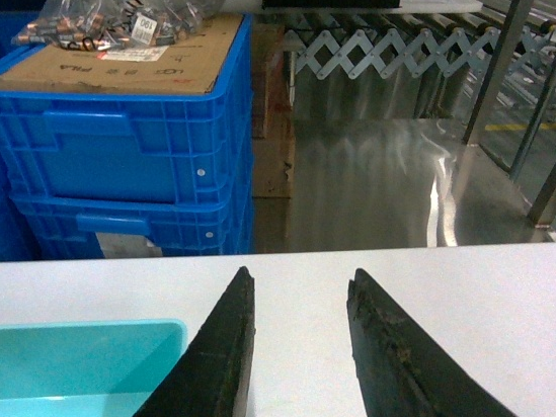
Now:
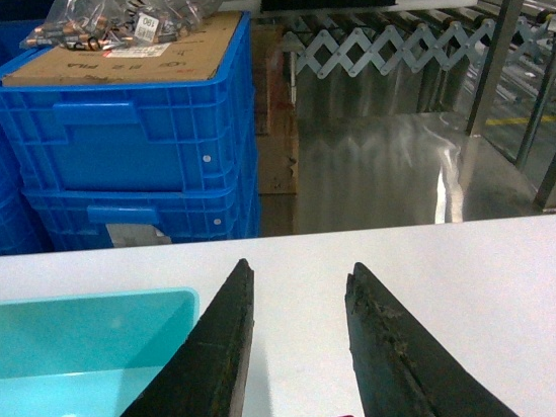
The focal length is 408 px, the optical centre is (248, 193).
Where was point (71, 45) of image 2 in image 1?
[65, 44]
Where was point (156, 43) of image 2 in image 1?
[153, 45]
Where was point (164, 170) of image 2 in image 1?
[156, 182]
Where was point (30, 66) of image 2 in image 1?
[21, 67]
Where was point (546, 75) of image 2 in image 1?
[546, 85]
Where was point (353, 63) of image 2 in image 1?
[354, 65]
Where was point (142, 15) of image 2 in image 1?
[139, 16]
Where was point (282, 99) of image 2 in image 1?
[280, 101]
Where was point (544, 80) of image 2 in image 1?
[544, 89]
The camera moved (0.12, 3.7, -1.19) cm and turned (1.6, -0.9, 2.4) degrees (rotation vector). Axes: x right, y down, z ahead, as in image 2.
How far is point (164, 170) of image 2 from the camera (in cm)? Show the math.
Same point in image 1: (156, 182)
Lens distortion: small
Without the rotation = (156, 182) rotated by (-1.6, 0.9, -2.4) degrees = (163, 197)
Shift in y = 197 − 170 = 27 px
Pixels from centre = 197 − 193 = 4 px
Depth = (focal length × move down − pixels from centre × move ahead) / shift = (408 × 3.7 − 4 × (-1.19)) / 27 = (1509.6 − (-4.76)) / 27 = 1514.36 / 27 = 56.1 cm
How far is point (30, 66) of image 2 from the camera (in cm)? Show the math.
Same point in image 1: (21, 67)
Lens distortion: small
Without the rotation = (21, 67) rotated by (-1.6, 0.9, -2.4) degrees = (26, 90)
Shift in y = 90 − 66 = 24 px
Pixels from centre = 90 − 193 = -103 px
Depth = (focal length × move down − pixels from centre × move ahead) / shift = (408 × 3.7 − (-103) × (-1.19)) / 24 = (1509.6 − 122.57) / 24 = 1387.03 / 24 = 57.8 cm
